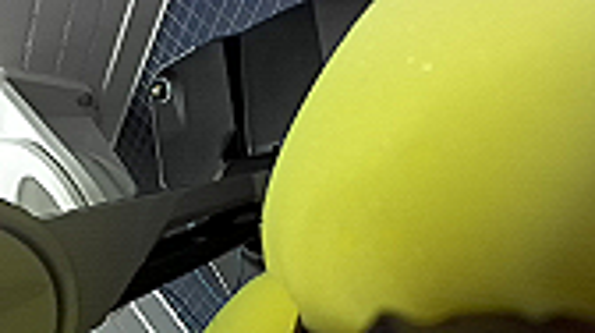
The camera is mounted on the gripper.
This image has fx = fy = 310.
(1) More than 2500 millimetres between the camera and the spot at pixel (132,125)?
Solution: no
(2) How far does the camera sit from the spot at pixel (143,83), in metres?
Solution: about 1.107 metres
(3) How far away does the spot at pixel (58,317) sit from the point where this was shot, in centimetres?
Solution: about 15.5 centimetres
